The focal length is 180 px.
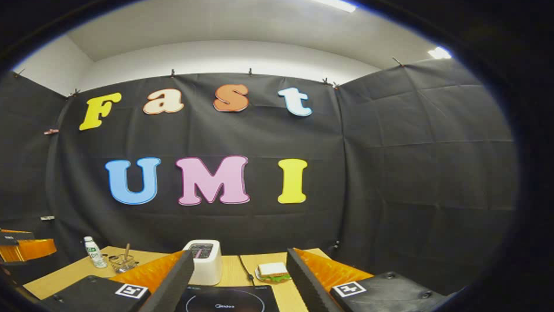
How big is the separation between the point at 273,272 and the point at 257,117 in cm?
75.9

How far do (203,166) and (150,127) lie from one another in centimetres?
37.5

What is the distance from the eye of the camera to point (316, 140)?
934mm

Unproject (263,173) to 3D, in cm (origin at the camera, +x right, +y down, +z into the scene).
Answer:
(-6.2, 8.9, 81.7)

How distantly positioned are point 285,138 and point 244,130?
20.5 cm

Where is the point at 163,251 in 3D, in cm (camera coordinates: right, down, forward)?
(-53.8, 50.8, 60.9)

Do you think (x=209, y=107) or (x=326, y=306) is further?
(x=209, y=107)

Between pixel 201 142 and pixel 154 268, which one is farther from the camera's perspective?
pixel 201 142

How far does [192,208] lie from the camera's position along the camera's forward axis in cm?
69.6

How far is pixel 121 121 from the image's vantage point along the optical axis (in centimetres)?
65.4

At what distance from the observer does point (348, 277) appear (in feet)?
0.251

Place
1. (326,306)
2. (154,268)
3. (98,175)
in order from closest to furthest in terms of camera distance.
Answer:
(326,306)
(154,268)
(98,175)

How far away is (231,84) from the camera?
0.860 m

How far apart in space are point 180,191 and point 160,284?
2.448ft

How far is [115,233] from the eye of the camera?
531mm

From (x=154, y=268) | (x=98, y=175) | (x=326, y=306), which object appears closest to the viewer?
(x=326, y=306)

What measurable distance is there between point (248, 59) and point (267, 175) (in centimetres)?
86.0

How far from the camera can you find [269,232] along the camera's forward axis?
778mm

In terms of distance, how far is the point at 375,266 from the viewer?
0.633 meters

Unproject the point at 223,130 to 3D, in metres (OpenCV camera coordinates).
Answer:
(-0.241, -0.140, 0.801)

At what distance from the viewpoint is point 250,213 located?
0.767 metres

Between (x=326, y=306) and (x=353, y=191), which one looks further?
(x=353, y=191)

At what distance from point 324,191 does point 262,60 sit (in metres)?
0.982
